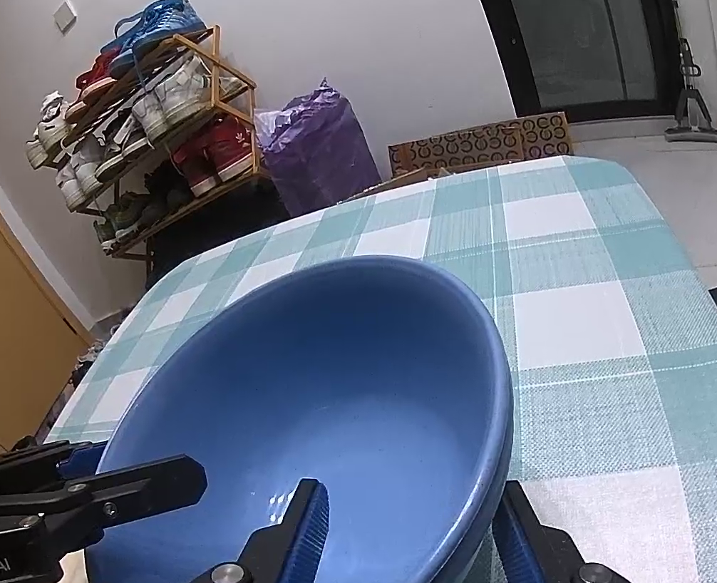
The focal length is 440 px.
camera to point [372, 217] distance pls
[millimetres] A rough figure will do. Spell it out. Four hundred ninety-eight millimetres.
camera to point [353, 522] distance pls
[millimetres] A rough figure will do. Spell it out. One hundred sixty-eight millimetres.
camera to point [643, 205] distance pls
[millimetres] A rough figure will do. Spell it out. Three hundred twenty-one millimetres.
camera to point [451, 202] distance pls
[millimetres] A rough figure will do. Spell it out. Four hundred fifty-four millimetres.
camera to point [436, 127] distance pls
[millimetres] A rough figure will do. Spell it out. One thousand one hundred fifty-three millimetres.
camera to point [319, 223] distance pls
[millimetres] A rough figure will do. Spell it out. Five hundred forty-seven millimetres.
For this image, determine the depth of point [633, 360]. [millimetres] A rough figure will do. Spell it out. Two hundred five millimetres.
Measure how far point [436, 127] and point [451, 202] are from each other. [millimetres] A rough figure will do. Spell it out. Seven hundred ninety-seven millimetres.
